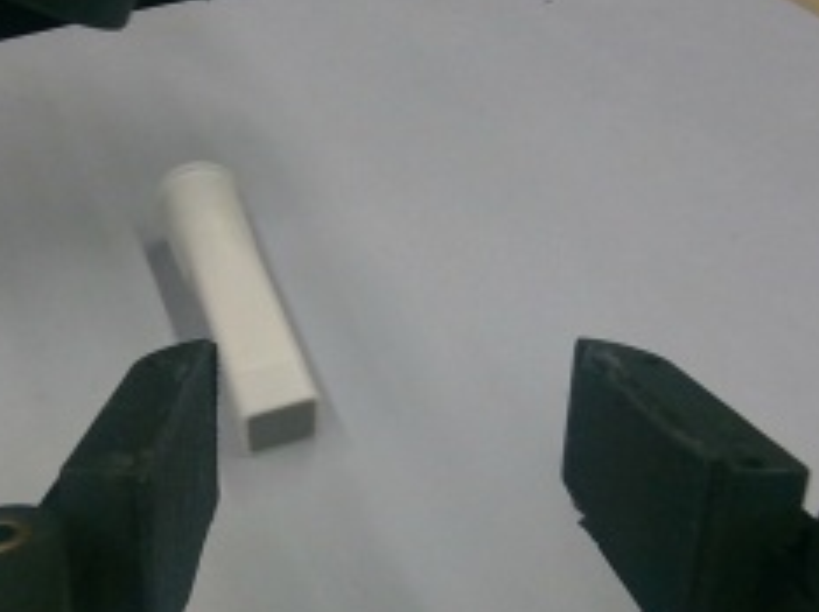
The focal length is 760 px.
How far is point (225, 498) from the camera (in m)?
0.188
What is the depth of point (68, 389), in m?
0.208
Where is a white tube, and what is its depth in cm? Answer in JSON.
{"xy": [267, 379], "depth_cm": 18.4}
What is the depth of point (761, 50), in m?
0.322
